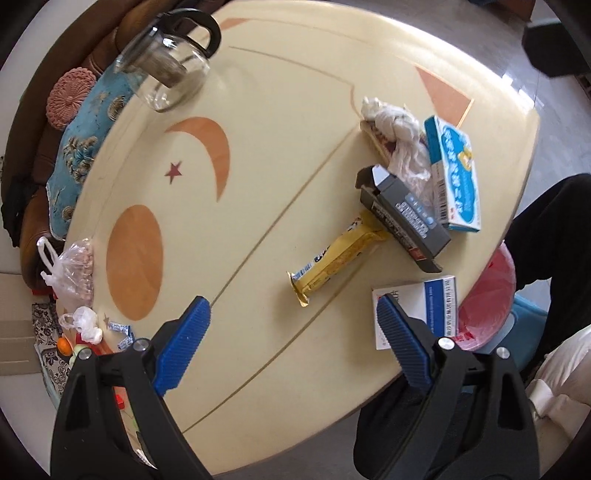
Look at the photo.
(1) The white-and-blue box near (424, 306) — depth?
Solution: 17.7 centimeters
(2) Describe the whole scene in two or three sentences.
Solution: A gripper with blue pads reaches over a pale, rounded table decorated with brown shapes and lines. Several small packages, a glass pot and some plastic bags are on or near the tabletop. A sofa with cushions is at the upper left, and a person in dark trousers is at the right.
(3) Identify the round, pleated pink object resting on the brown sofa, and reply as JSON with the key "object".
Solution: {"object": "cushion"}
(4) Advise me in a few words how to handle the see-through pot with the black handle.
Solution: Hold it gently by the handle.
